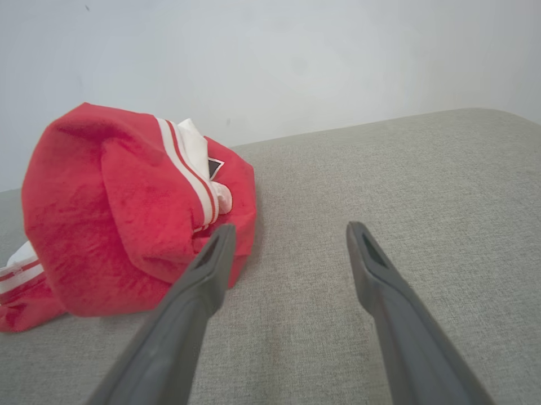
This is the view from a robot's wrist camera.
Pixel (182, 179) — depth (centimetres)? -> 19.0 cm
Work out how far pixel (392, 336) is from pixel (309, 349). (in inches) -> 4.2 in
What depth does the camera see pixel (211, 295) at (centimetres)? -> 8.8 cm
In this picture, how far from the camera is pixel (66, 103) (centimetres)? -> 62.5 cm
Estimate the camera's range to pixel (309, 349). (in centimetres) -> 15.3 cm
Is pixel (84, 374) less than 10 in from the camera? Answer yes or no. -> yes
